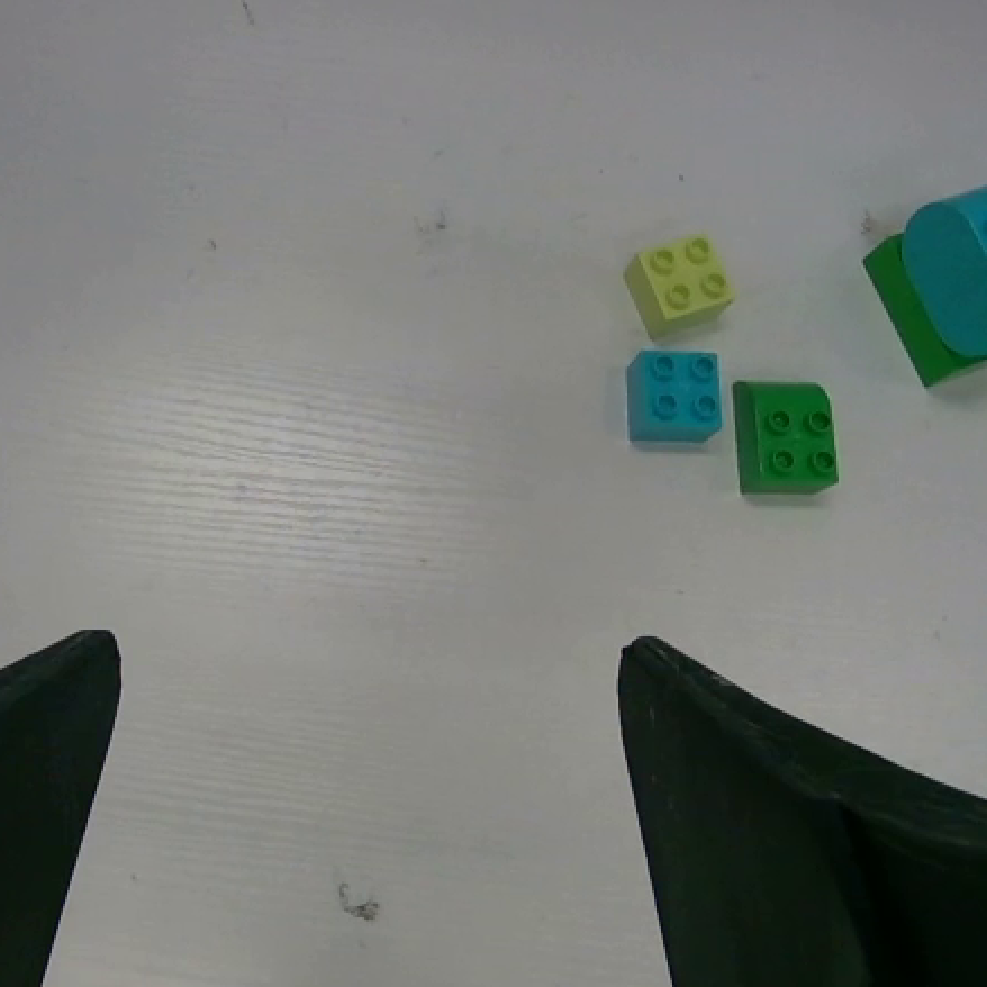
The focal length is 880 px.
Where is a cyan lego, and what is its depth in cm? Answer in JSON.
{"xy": [983, 252], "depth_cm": 31.8}
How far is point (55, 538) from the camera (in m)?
0.334
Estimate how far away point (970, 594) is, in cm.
35.0
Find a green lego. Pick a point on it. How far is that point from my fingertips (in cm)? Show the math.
Where the fingertips would meet: pixel (360, 654), depth ~ 14.9 cm
Green lego: pixel (785, 417), depth ~ 34.0 cm
Forward = object depth - fingertip depth = 34.0 - 14.9 = 19.1 cm
Right of the fingertips ~ 15.8 cm
Down from the fingertips ~ -7.0 cm
Total distance = sqrt(forward**2 + right**2 + down**2) = sqrt(19.1**2 + 15.8**2 + (-7.0)**2) = 25.8 cm
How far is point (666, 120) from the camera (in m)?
0.384
